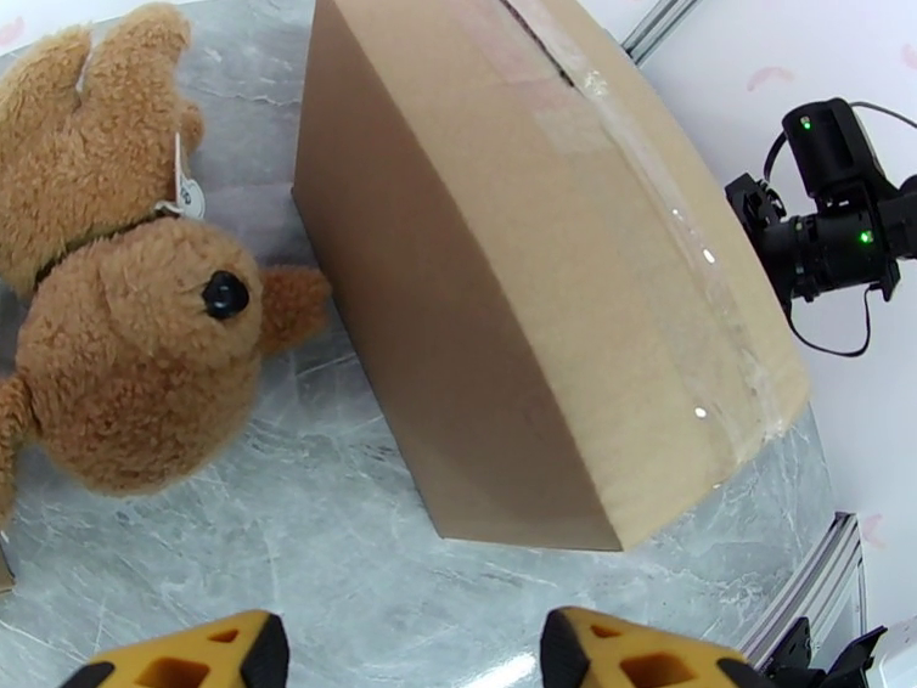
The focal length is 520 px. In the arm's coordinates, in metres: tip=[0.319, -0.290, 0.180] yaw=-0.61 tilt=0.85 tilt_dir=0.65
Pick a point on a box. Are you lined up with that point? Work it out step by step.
Box: pixel (557, 304)
Spot straight below the gripper: (310, 572)
Offset right in the picture ≈ 0.039 m
Offset up in the picture ≈ 0.080 m
Picture right, in the arm's axes = (cos(yaw), sin(yaw)) = (cos(-0.61), sin(-0.61)) = (0.820, -0.573)
Picture up, in the arm's axes = (-sin(yaw), cos(yaw)) = (0.573, 0.820)
Move = offset right × picture right + offset up × picture up = 0.039 × (0.820, -0.573) + 0.080 × (0.573, 0.820) = (0.078, 0.043) m
New position = tip + move = (0.319, -0.290) + (0.078, 0.043) = (0.397, -0.247) m
Length of the move = √(0.078² + 0.043²) = 0.089 m
Lined up (within 0.02 m)? 0.089 ≥ 0.02, so no
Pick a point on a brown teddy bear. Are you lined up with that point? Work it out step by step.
Brown teddy bear: pixel (155, 319)
Spot straight below the gripper: (310, 572)
Offset right in the picture ≈ -0.072 m
Offset up in the picture ≈ 0.082 m
Picture right, in the arm's axes = (cos(yaw), sin(yaw)) = (cos(-0.61), sin(-0.61)) = (0.820, -0.573)
Picture up, in the arm's axes = (-sin(yaw), cos(yaw)) = (0.573, 0.820)
Move = offset right × picture right + offset up × picture up = -0.072 × (0.820, -0.573) + 0.082 × (0.573, 0.820) = (-0.012, 0.108) m
New position = tip + move = (0.319, -0.290) + (-0.012, 0.108) = (0.307, -0.182) m
Length of the move = √((-0.012)² + 0.108²) = 0.109 m
Lined up (within 0.02 m)? 0.109 ≥ 0.02, so no
